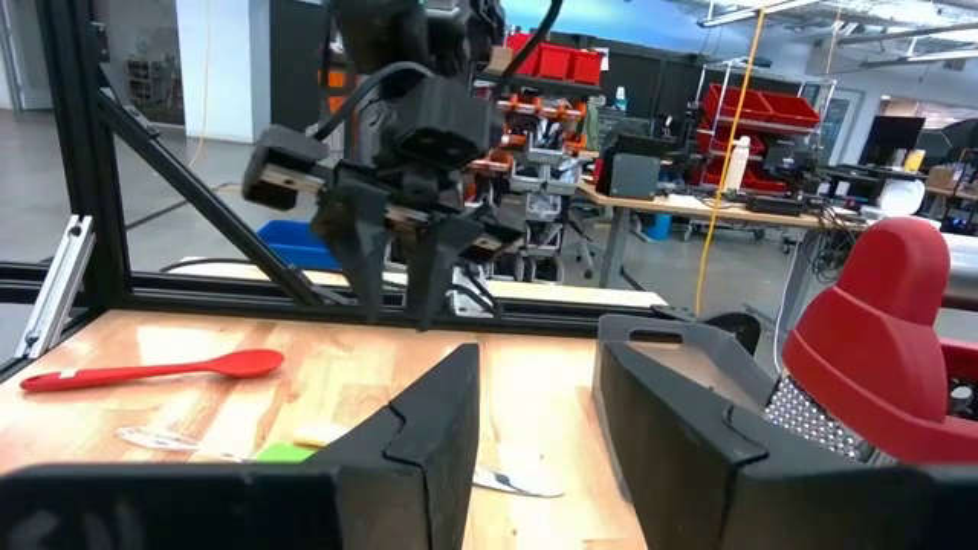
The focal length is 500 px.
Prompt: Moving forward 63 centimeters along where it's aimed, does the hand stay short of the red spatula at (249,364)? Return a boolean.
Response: False

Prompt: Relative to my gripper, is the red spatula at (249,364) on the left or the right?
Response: Left

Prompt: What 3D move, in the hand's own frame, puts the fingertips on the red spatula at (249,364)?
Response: 24.0 centimeters left, 18.3 centimeters down and 31.1 centimeters forward

